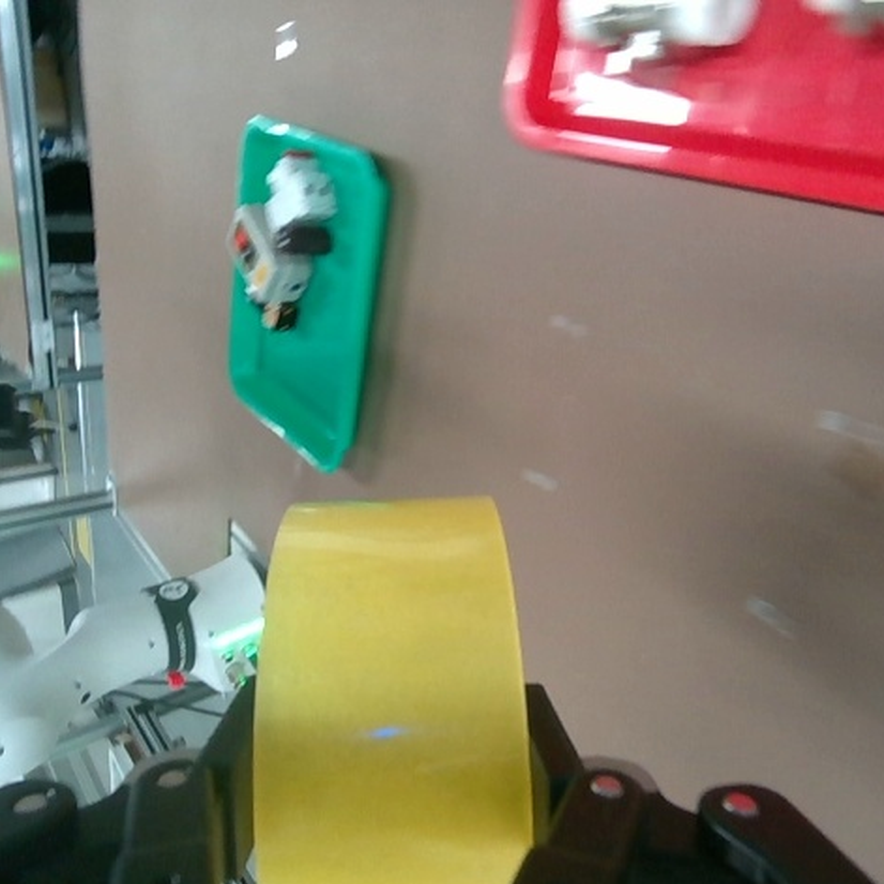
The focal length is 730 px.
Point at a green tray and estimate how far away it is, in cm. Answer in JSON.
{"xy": [299, 376], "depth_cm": 84.5}
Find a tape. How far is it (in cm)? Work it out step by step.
Position in the image: (391, 714)
Endpoints: (258, 700), (522, 700)
Size in the image = 522 − 258 = 264 px
Real size ≈ 5.1 cm
Depth = focal length × real size / size in the image = 730 × 5.1 / 264 = 14.1 cm
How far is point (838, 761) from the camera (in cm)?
43.8
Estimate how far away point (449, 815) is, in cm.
13.4
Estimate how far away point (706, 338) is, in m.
0.458
